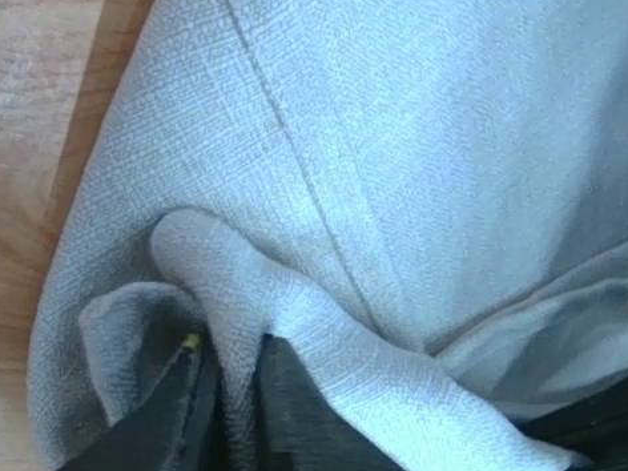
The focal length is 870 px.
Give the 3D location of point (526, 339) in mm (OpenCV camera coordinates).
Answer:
(53, 27, 225)

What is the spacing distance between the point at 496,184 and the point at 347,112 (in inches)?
2.14

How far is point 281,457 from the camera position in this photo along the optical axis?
0.091 meters

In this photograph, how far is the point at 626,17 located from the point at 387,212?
0.280 ft

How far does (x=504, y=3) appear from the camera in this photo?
0.636 ft

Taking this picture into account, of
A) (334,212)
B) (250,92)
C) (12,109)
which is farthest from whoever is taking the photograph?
(334,212)

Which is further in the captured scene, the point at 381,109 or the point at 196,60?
the point at 381,109

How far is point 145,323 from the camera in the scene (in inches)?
5.67

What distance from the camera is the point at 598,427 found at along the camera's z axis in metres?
0.208

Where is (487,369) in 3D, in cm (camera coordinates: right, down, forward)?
(4.3, 3.4, 22.1)

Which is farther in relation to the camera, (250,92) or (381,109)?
(381,109)

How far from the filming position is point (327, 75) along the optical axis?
0.541 feet

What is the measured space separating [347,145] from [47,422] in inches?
3.07

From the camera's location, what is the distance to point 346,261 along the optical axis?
180 millimetres

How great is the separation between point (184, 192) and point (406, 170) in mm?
56

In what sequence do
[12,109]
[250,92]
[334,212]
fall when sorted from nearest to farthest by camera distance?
[12,109], [250,92], [334,212]

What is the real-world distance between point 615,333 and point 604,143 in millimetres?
51

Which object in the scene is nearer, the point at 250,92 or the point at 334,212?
the point at 250,92

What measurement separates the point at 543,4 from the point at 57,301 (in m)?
0.128

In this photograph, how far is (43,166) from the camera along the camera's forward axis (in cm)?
13.8

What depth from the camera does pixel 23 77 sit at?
132 mm

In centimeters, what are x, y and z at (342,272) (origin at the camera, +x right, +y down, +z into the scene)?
(0.5, 0.8, 18.0)

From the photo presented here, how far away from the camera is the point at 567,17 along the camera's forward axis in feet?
0.682
